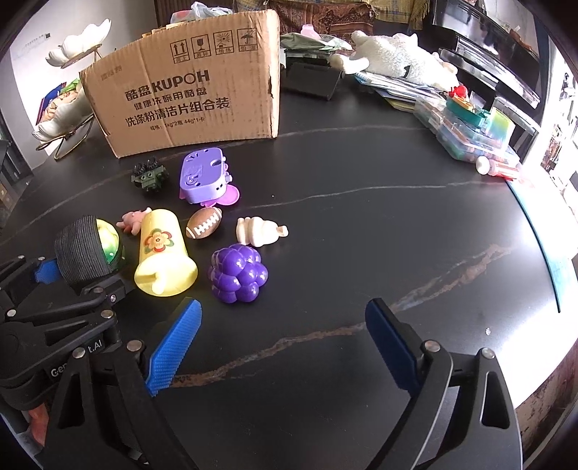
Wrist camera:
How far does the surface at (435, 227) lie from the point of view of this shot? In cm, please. 17.2 centimeters
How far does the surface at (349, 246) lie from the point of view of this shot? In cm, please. 16.4 centimeters
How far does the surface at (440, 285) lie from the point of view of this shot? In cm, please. 14.2 centimeters
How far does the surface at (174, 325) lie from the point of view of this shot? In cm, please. 8.4 centimeters
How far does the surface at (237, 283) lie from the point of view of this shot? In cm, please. 12.9 centimeters
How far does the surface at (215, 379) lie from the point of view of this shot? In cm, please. 11.2 centimeters
